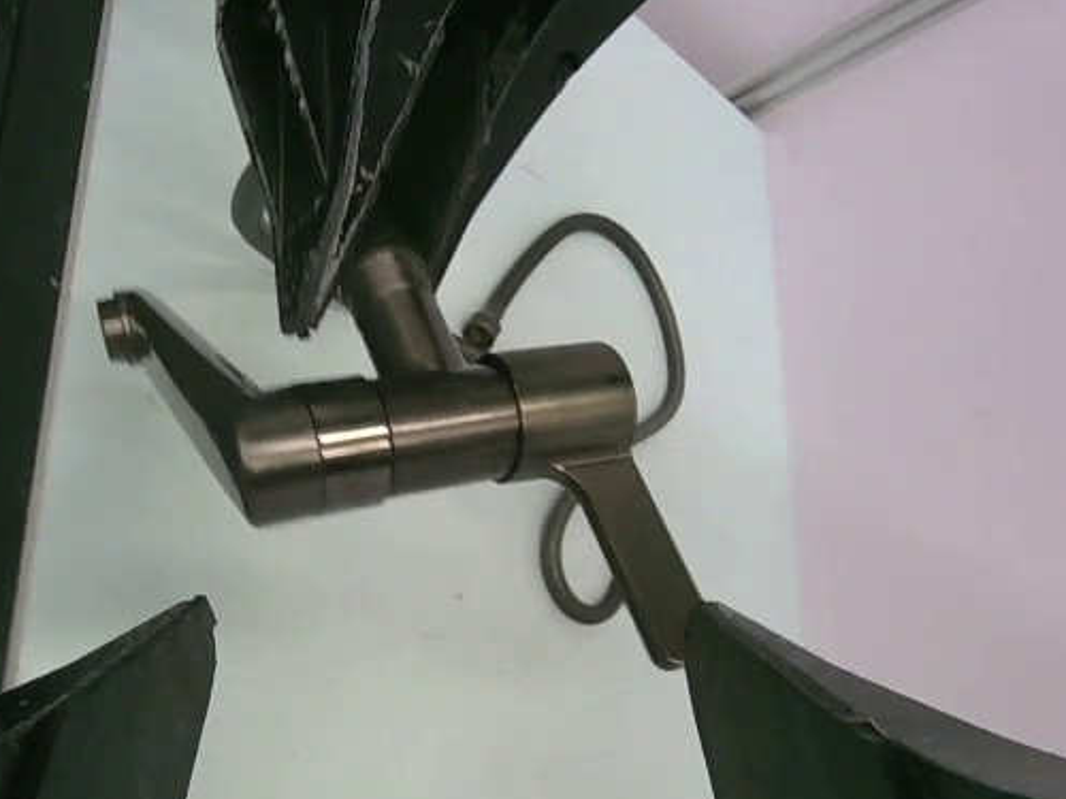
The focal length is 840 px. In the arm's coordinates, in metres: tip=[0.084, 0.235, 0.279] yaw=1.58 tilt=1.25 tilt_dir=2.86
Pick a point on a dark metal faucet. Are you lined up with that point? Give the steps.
Dark metal faucet: at (442, 420)
Going straight down, the gripper lands at: (40, 677)
Offset right in the image: about 0.000 m
Offset up in the image: about 0.035 m
Image right, in the arm's axes = (cos(yaw), sin(yaw)) = (cos(1.58), sin(1.58)) = (-0.009, 1.000)
Image up, in the arm's axes = (-sin(yaw), cos(yaw)) = (-1.000, -0.009)
Move = offset right * image right + offset up * image up = 0.000 * (-0.009, 1.000) + 0.035 * (-1.000, -0.009) = (-0.035, 0.000) m
Goal = tip + move = (0.084, 0.235) + (-0.035, 0.000) = (0.049, 0.235) m
Length of the move = sqrt((-0.035)^2 + 0.000^2) = 0.035 m
Lined up (within 0.02 m)? 0.035 >= 0.02, so no
